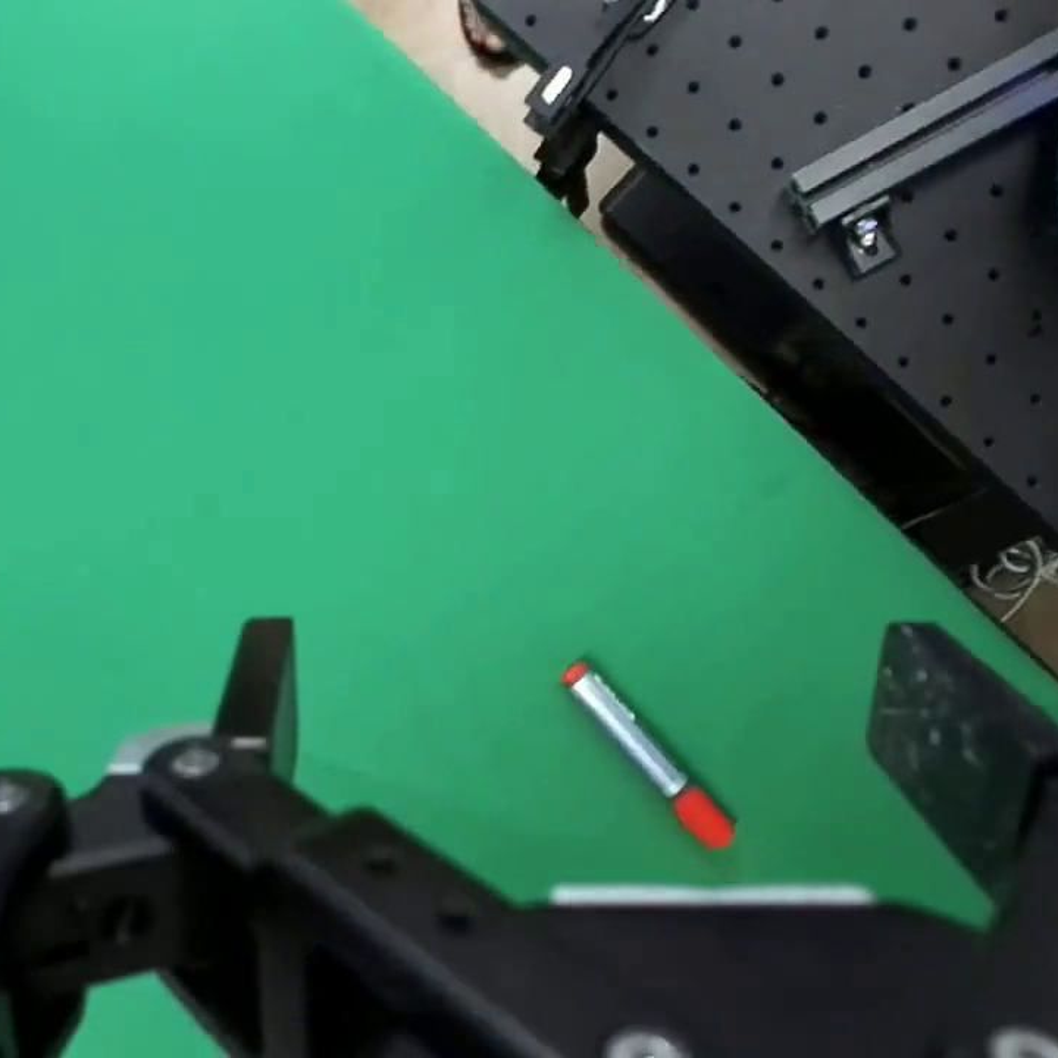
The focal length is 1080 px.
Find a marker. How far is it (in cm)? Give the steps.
Position in the image: (700, 817)
Edges: (567, 669), (726, 844)
Size in the image = √((726 − 567)² + (844 − 669)²) = 236 px
Physical size ≈ 13.0 cm
Depth = focal length × physical size ÷ size in the image = 1080 × 13.0 ÷ 236 = 59.5 cm
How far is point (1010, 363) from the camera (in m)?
0.553
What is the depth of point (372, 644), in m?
0.646
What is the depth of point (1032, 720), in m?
0.128
